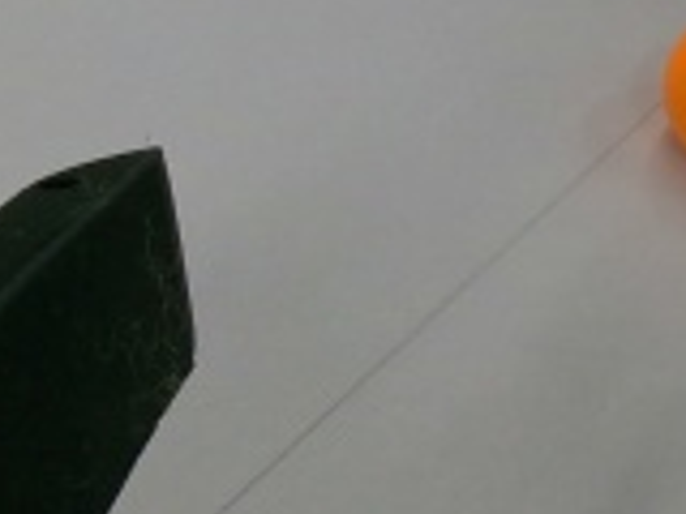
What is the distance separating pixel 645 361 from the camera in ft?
0.68

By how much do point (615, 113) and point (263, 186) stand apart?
98mm

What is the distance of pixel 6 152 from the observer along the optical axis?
0.27 m

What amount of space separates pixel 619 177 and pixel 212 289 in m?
0.11

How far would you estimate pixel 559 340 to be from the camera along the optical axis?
0.21m

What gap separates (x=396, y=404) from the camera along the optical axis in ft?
0.69

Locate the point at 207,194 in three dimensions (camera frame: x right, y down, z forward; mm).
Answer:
(-33, -16, 255)

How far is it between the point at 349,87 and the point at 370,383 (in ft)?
0.31

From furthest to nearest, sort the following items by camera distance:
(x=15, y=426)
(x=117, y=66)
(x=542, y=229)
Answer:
(x=117, y=66)
(x=542, y=229)
(x=15, y=426)

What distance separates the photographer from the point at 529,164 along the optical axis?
0.808 feet

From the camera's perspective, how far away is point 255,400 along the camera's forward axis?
0.22m

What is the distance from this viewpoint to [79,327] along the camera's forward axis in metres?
0.08

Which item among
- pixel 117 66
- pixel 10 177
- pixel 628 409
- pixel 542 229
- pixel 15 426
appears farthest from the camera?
pixel 117 66

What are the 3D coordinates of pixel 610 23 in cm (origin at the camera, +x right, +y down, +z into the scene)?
(8.1, -7.1, 27.4)

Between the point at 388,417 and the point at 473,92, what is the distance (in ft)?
0.34

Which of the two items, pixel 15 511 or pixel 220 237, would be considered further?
pixel 220 237

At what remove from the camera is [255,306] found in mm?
232

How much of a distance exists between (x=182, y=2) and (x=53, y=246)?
23.4cm

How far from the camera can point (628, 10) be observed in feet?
0.91

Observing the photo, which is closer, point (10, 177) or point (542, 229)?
point (542, 229)

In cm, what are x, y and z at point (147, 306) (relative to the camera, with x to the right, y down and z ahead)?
(-1.8, 0.5, 9.3)

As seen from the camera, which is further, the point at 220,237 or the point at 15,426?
the point at 220,237
